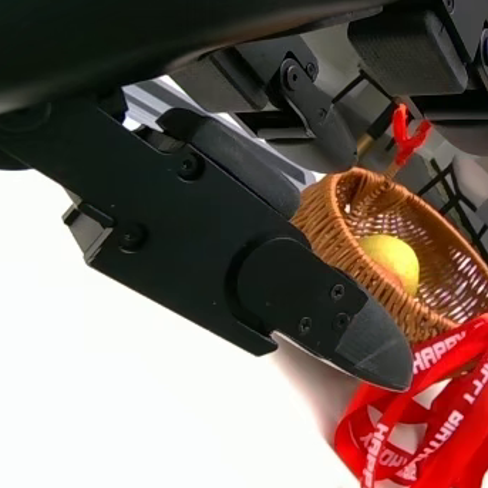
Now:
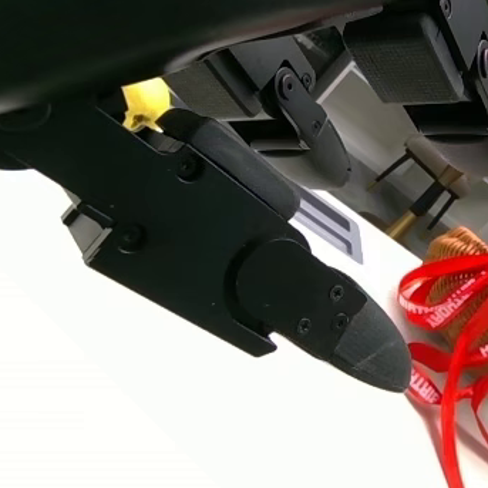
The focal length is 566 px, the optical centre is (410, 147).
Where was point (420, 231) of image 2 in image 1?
[378, 153]
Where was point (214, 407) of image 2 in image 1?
[153, 442]
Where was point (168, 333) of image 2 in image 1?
[89, 356]
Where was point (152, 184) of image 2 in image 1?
on the gripper
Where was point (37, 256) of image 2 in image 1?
out of view
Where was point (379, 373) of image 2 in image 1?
on the gripper
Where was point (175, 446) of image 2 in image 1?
out of view
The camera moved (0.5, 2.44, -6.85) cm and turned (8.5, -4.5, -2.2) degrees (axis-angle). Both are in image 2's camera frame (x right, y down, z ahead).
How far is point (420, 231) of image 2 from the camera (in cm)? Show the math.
Match in image 1: (378, 153)
Lens distortion: small
Corrected for the turn = (378, 153) rotated by (-8.5, 4.5, 2.2) degrees = (421, 237)
Shift in y = 237 − 231 = 6 px, too small to triangulate
Estimated depth ≈ 382.0 cm
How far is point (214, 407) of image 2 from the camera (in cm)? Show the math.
Match in image 1: (153, 442)
Lens distortion: small
Corrected for the turn = (153, 442) rotated by (-8.5, 4.5, 2.2) degrees = (171, 535)
Shift in y = 535 − 407 = 128 px
Pixels from centre = 535 − 147 = 388 px
Depth = (focal length × move down − pixels from centre × move ahead) / shift = (566 × 2.44 − 388 × (-6.85)) / 128 = (1381.04 − (-2657.8)) / 128 = 4038.84 / 128 = 31.6 cm
